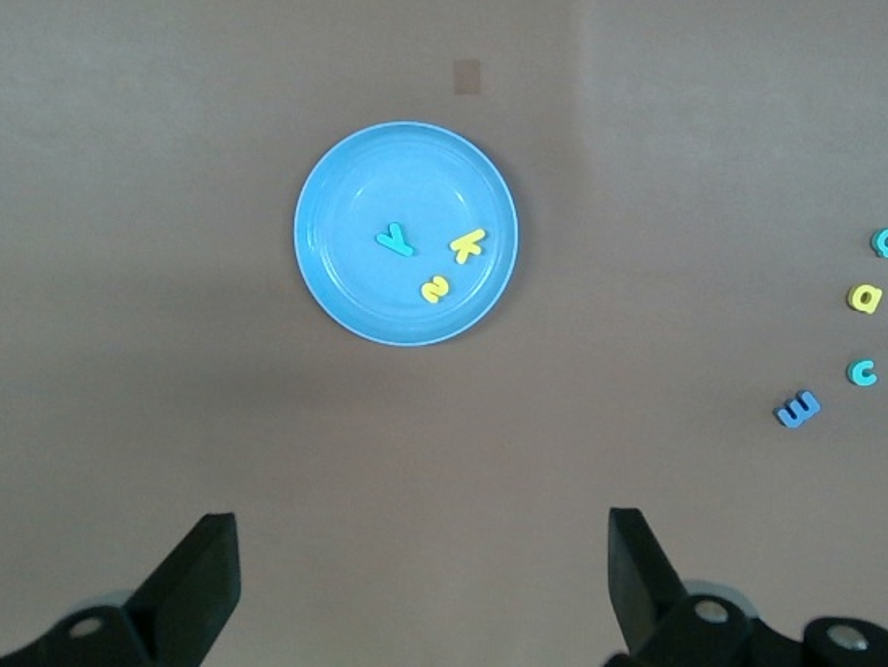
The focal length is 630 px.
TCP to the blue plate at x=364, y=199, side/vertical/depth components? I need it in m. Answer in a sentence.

Go 0.081 m to the left, 0.104 m up and 0.410 m forward.

